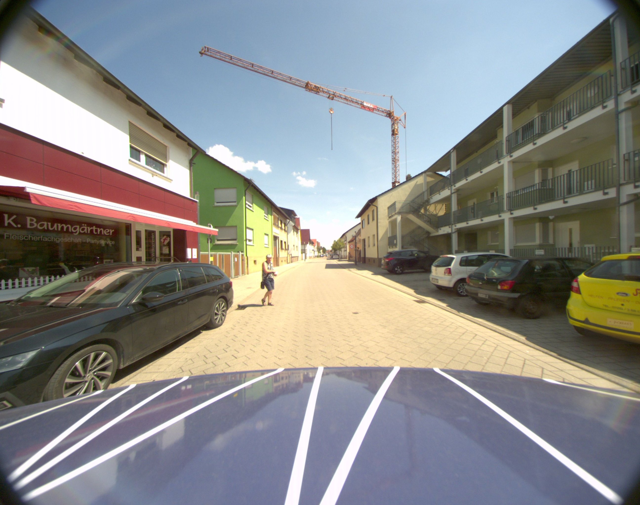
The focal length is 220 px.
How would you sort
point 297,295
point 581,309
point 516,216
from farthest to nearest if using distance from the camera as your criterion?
point 516,216 > point 297,295 > point 581,309

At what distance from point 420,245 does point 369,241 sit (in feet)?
28.3

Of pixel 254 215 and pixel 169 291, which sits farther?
pixel 254 215

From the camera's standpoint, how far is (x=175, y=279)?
3992 mm

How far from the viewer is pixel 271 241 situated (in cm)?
2523

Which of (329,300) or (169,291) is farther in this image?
(329,300)

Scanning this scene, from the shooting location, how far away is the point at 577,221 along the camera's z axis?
10.8 m

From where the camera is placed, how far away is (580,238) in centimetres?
1075

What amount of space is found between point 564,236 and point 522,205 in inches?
98.3

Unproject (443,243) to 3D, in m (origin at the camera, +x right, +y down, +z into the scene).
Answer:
(12.38, -1.18, 22.72)

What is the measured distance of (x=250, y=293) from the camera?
9945mm

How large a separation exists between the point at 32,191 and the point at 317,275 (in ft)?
46.4

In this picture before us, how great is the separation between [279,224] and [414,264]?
1938 cm

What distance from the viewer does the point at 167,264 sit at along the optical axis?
983cm

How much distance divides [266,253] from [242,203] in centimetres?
718

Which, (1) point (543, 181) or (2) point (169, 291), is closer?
(2) point (169, 291)

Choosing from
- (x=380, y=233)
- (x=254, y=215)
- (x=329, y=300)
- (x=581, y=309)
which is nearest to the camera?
(x=581, y=309)

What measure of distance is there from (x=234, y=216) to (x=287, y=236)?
1827 centimetres

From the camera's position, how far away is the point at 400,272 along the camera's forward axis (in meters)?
15.0

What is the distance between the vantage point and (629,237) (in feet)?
24.1

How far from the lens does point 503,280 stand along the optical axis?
5.51 m

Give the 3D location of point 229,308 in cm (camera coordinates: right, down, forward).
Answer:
(-227, 131, 554)

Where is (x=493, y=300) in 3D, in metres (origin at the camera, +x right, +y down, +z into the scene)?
(4.09, 1.08, 5.33)
